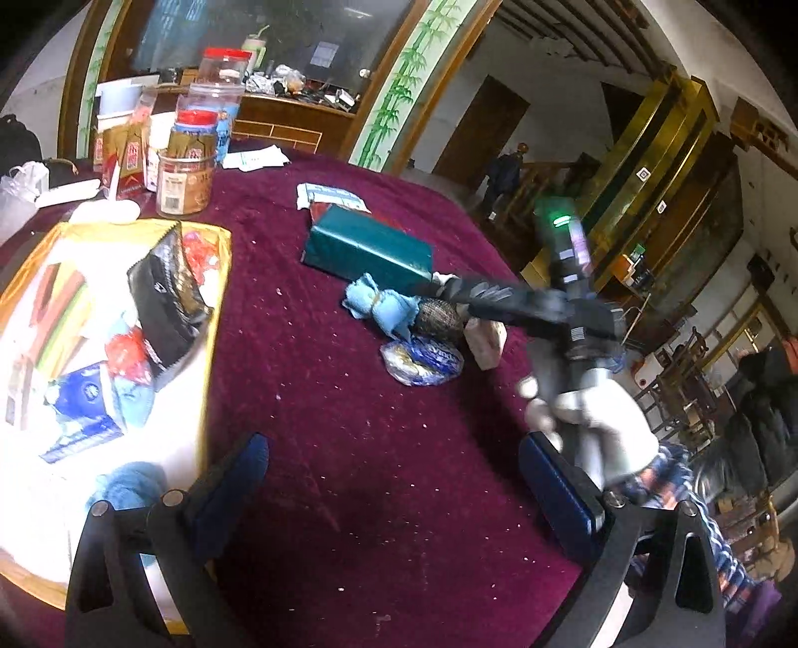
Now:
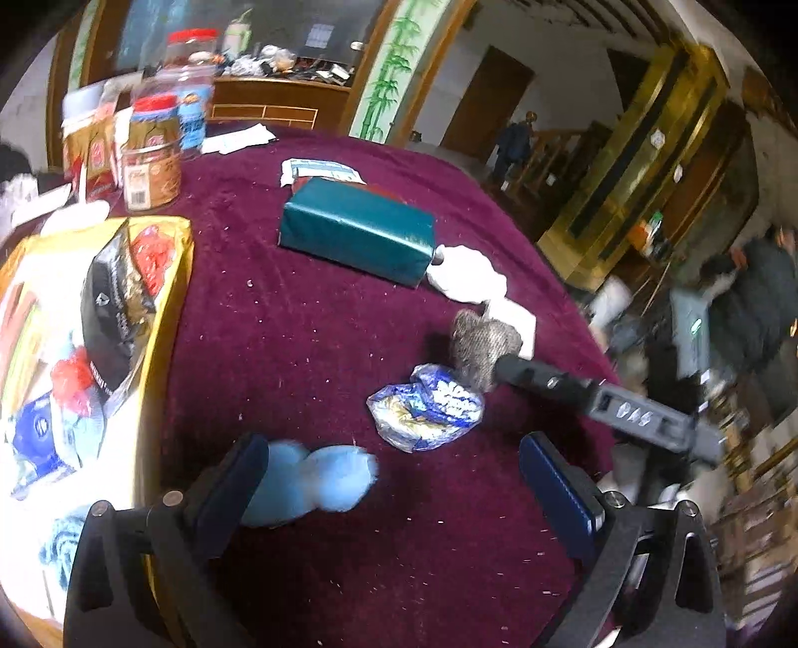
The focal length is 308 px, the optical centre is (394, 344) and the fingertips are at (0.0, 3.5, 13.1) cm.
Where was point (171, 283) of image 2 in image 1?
[223, 282]
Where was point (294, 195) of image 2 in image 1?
[316, 219]
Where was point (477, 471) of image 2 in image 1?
[466, 453]
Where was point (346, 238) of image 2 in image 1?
[361, 261]
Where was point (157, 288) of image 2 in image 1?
[200, 286]
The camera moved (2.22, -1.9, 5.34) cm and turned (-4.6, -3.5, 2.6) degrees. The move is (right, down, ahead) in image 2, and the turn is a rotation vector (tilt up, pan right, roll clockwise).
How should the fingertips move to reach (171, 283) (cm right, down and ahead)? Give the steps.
In image 1: (223, 282)
Lens distortion: too large to triangulate
Depth by eye ≈ 15.7 cm
Right of the camera ≈ -14.4 cm
Down from the camera ≈ -3.9 cm
Offset = (right, down, depth) - fingertips = (-14.4, -3.9, 15.7) - (0.0, 3.5, 13.1) = (-14.4, -7.4, 2.6) cm
Between the fingers? no
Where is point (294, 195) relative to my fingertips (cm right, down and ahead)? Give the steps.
In image 1: (316, 219)
Lens distortion: too large to triangulate
Depth by eye ≈ 25.1 cm
Right of the camera ≈ -9.3 cm
Down from the camera ≈ -13.9 cm
Offset = (right, down, depth) - fingertips = (-9.3, -13.9, 25.1) - (0.0, 3.5, 13.1) = (-9.3, -17.4, 12.0) cm
Between the fingers? no
